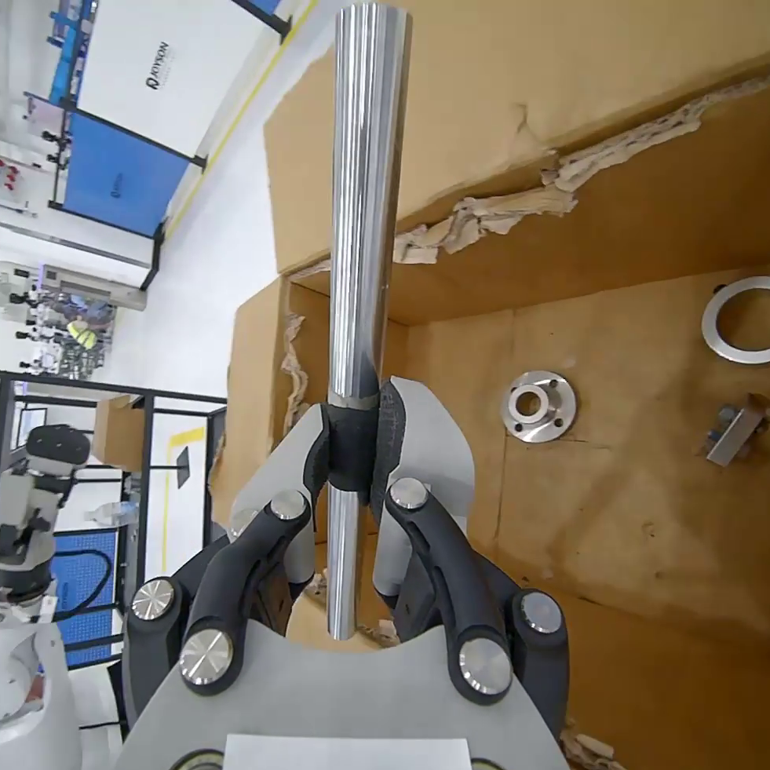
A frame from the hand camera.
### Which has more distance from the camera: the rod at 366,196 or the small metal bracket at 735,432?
The small metal bracket

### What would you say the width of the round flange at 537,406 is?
0.053 meters

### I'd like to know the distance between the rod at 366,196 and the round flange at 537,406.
0.255 meters

